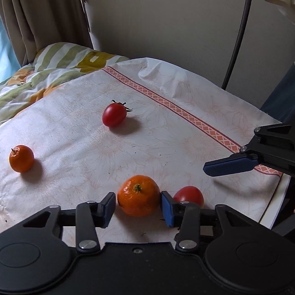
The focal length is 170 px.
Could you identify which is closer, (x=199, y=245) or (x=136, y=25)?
(x=199, y=245)

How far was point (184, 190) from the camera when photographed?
141 mm

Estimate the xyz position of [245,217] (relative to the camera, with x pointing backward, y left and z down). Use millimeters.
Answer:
(-78, -56, 38)

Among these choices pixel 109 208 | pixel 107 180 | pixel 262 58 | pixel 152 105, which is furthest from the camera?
pixel 262 58

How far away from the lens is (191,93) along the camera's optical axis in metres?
0.239

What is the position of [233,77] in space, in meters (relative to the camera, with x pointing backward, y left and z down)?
(-0.600, -0.359, -0.294)

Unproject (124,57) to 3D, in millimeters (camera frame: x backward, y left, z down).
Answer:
(-672, 98, -401)

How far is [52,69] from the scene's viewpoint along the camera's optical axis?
68.4 centimetres

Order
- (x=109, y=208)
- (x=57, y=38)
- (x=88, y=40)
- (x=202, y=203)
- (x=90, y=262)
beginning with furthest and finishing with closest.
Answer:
(x=88, y=40) → (x=57, y=38) → (x=202, y=203) → (x=109, y=208) → (x=90, y=262)

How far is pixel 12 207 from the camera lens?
15.0cm

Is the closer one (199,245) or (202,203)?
(199,245)

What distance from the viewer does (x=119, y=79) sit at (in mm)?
306

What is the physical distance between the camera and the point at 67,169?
186 millimetres

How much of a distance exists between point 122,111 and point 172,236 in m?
0.162

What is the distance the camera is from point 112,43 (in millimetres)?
1018

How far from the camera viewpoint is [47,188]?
169 mm

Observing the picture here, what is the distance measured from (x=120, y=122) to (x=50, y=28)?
3.878ft

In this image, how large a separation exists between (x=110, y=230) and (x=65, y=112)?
204 mm

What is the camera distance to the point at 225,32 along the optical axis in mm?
492

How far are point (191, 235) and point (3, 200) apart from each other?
228mm

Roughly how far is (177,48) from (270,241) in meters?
0.850

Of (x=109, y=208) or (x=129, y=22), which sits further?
(x=129, y=22)

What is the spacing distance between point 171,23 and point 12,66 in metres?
1.260
